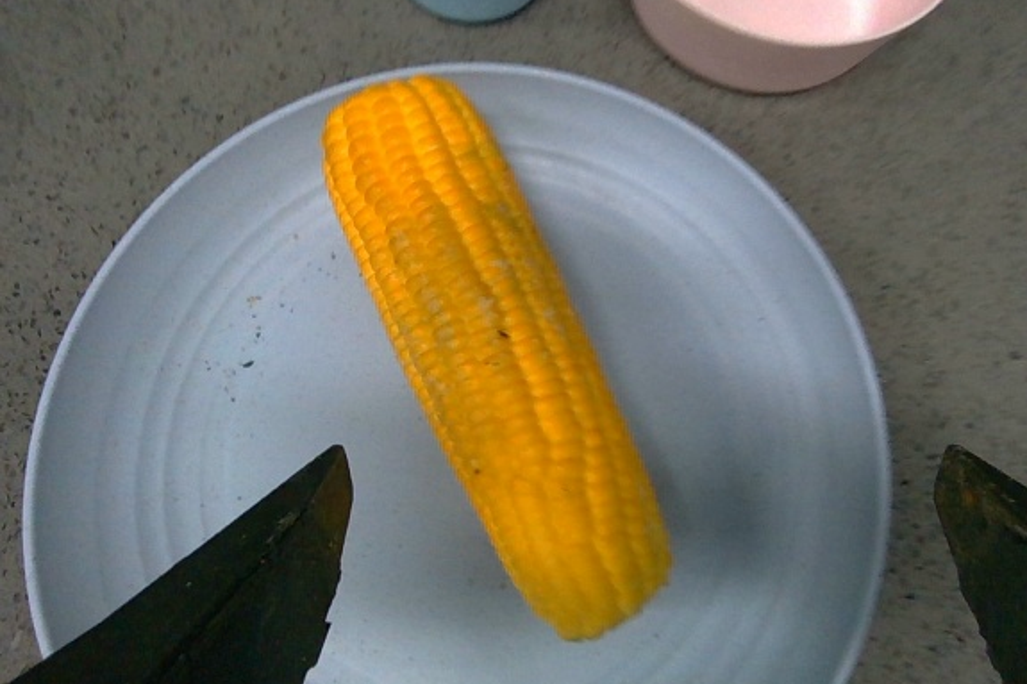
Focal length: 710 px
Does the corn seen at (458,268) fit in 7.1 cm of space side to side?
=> Yep.
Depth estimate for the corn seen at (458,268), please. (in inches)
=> 6.8 in.
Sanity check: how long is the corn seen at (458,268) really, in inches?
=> 5.9 in.
